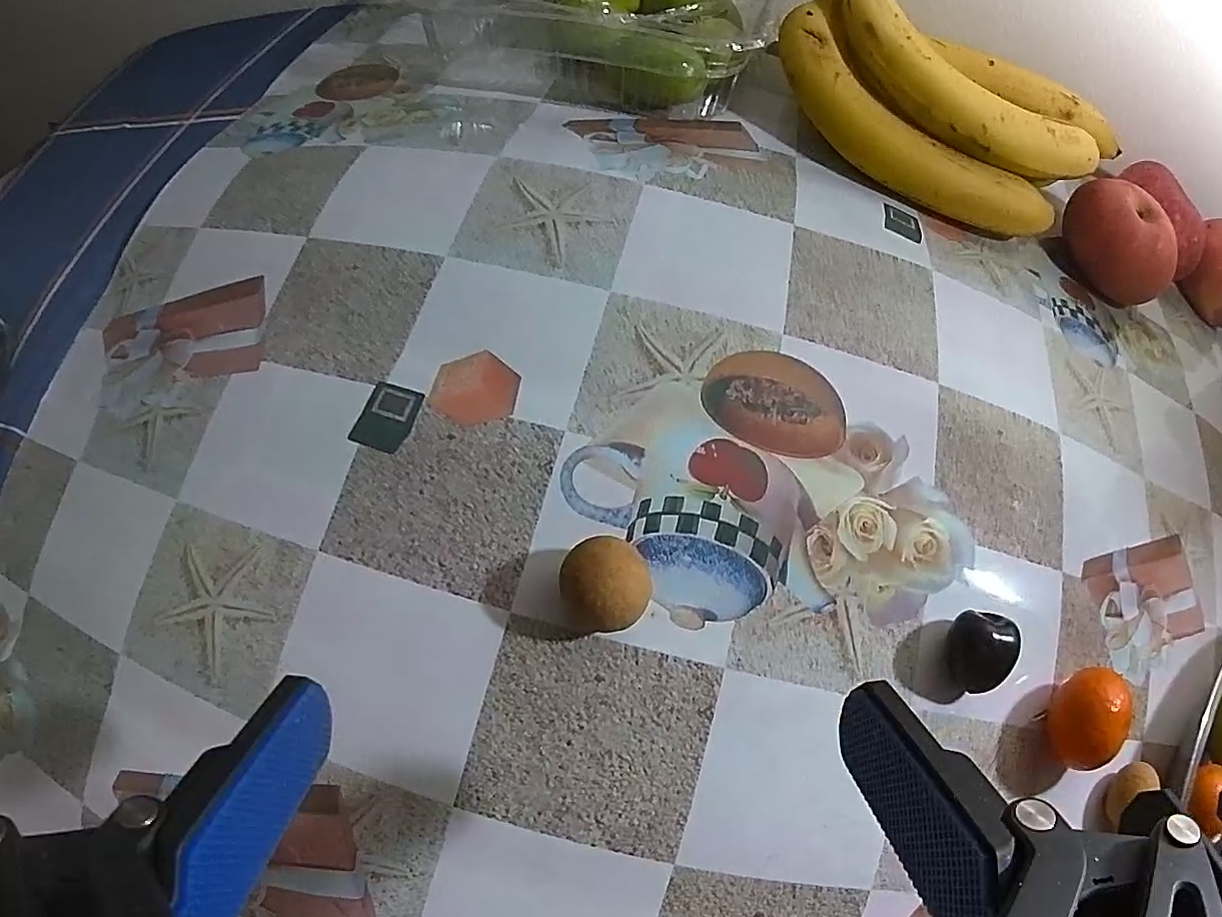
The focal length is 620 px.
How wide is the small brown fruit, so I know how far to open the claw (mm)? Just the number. 25
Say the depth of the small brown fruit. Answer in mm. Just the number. 165
